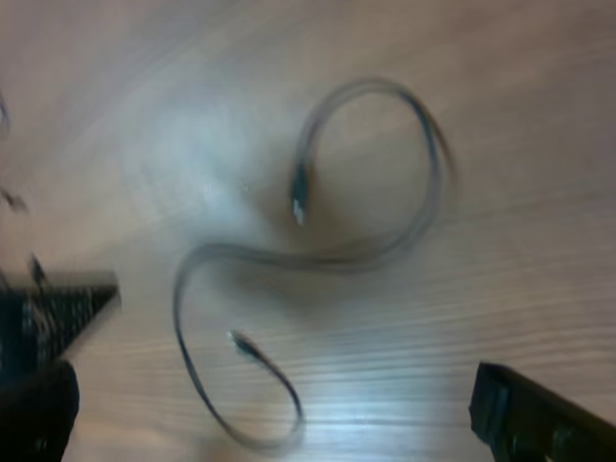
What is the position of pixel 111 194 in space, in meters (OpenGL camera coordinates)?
(-0.235, 0.044, -0.480)

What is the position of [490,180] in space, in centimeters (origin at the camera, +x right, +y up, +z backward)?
(12.8, 3.6, -30.0)

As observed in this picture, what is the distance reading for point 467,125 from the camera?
11.80 inches

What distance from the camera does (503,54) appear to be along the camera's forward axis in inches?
11.11

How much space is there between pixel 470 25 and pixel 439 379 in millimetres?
266

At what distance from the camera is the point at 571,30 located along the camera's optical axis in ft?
0.87

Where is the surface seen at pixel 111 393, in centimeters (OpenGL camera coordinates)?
(-27.1, -22.4, -55.4)

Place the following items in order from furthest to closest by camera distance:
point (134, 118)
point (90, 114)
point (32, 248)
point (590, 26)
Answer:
point (32, 248), point (90, 114), point (134, 118), point (590, 26)

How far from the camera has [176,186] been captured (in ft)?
1.41

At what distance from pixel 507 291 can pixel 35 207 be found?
1.918ft

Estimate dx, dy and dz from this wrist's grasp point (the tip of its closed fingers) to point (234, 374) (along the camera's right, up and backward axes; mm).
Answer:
(-74, -120, -350)

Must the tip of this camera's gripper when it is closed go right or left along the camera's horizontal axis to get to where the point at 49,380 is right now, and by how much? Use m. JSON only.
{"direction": "left", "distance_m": 0.047}

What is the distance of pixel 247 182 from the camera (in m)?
0.39

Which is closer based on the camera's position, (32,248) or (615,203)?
(615,203)

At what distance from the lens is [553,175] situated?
0.930 feet

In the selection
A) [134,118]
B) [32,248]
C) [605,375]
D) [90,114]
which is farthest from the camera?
[32,248]

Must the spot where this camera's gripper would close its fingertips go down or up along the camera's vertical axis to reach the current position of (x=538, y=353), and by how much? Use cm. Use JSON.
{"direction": "down", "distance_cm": 5.4}

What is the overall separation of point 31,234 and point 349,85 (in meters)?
0.51

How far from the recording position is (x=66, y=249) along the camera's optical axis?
0.54 metres

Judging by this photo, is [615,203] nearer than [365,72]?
Yes

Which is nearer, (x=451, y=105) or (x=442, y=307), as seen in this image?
(x=451, y=105)

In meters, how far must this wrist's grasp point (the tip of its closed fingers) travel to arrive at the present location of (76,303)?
0.22

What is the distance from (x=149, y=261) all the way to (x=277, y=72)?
0.852ft

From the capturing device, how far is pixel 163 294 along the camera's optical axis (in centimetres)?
47.0

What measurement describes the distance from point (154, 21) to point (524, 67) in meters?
0.34

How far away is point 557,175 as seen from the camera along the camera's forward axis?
0.28 m

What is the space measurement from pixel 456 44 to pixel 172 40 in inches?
10.40
